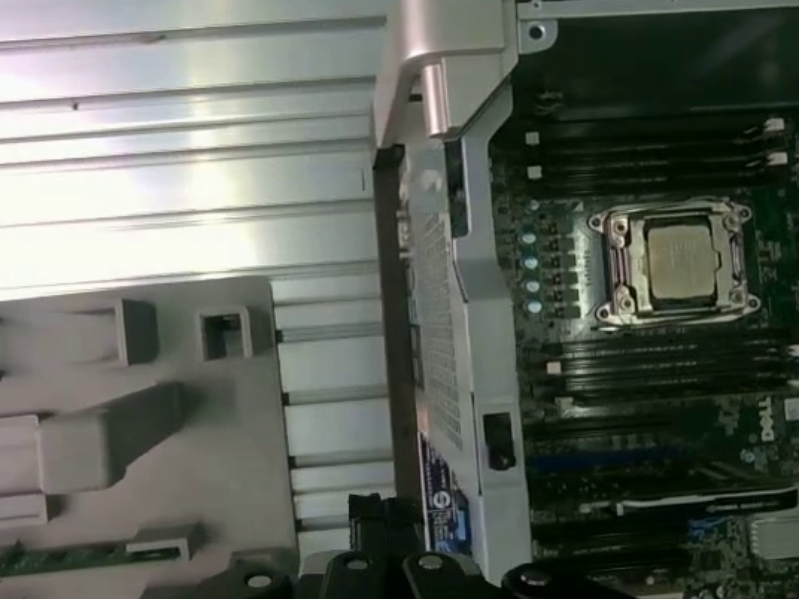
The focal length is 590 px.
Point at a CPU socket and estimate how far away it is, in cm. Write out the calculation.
Location: (674, 252)
Edge pixels: (607, 267), (744, 258)
Size in the image = √((744 − 607)² + (267 − 258)²) = 137 px
Actual size ≈ 8.6 cm
Depth = focal length × actual size / size in the image = 590 × 8.6 / 137 = 37.0 cm
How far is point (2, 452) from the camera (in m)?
0.356
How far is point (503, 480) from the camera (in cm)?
20.4
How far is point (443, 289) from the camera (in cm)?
24.5
